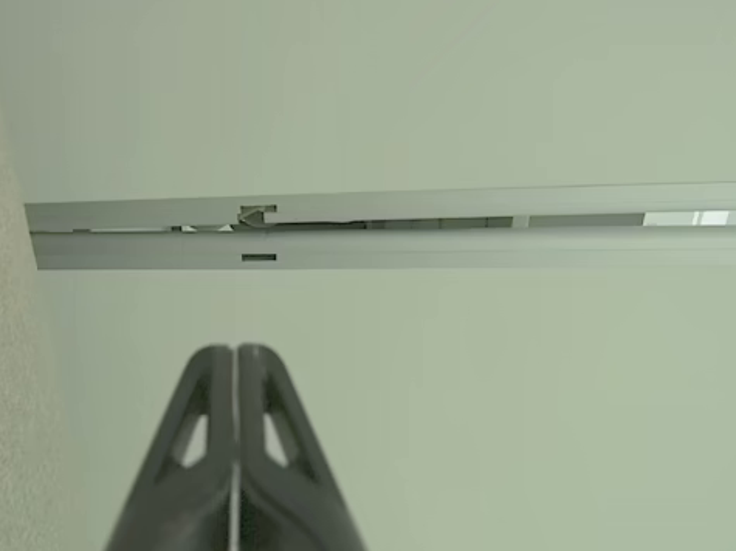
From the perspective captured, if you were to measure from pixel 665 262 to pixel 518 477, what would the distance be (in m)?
0.265

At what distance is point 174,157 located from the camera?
2.202 ft

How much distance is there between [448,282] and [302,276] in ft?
0.445

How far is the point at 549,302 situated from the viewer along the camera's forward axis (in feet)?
2.463

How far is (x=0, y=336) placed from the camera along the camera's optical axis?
35.6 cm

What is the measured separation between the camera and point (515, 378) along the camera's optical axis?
78.3 centimetres

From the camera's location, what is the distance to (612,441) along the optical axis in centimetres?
82.0

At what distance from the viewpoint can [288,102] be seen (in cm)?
65.7

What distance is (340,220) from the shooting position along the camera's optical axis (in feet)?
2.330

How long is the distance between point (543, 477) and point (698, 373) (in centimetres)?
18.0

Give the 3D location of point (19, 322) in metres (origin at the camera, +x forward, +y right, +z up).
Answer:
(0.389, -0.190, -0.025)

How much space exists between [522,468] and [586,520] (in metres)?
0.104

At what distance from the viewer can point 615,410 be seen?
31.72 inches

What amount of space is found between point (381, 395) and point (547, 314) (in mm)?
176

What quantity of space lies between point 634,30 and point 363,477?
49.4 cm

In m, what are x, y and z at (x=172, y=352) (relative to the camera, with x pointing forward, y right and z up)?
(0.768, -0.201, -0.079)

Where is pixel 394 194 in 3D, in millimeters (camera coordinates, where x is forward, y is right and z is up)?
(697, 21, 72)

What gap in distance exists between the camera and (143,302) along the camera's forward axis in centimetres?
74.2
